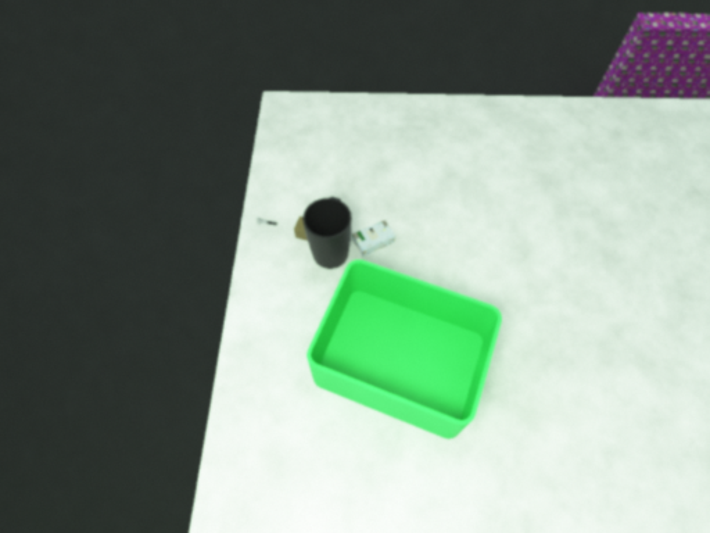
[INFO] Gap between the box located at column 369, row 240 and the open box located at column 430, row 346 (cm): 6.7
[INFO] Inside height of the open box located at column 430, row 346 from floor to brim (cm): 10.4
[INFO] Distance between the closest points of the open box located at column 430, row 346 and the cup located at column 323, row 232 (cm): 4.8
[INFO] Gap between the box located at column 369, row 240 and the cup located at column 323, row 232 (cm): 1.3
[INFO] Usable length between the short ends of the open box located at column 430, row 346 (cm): 23.7
